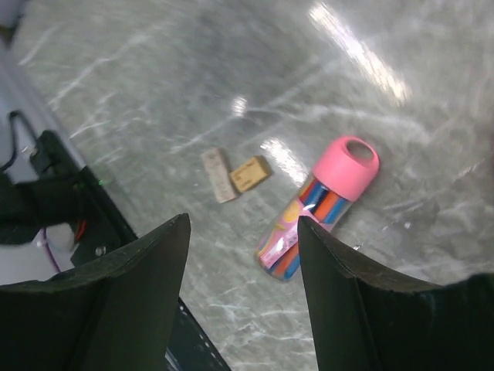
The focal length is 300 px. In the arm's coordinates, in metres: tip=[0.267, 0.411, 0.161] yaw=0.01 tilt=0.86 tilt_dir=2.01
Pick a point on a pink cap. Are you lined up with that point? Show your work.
Pink cap: pixel (347, 174)
Where the gripper would land if it went straight down: (305, 193)
Error right in the picture ≈ 0.033 m
Error up in the picture ≈ 0.018 m
Picture right, in the arm's axes = (cos(yaw), sin(yaw)) = (cos(0.01), sin(0.01)) = (1.000, 0.010)
Picture up, in the arm's axes = (-sin(yaw), cos(yaw)) = (-0.010, 1.000)
Move = error right · picture right + error up · picture up = 0.033 · (1.000, 0.010) + 0.018 · (-0.010, 1.000) = (0.033, 0.018) m
Goal = tip + move = (0.267, 0.411) + (0.033, 0.018) = (0.300, 0.429) m
Length of the move = √(0.033² + 0.018²) = 0.038 m
Lined up (within 0.02 m)? 0.038 ≥ 0.02, so no
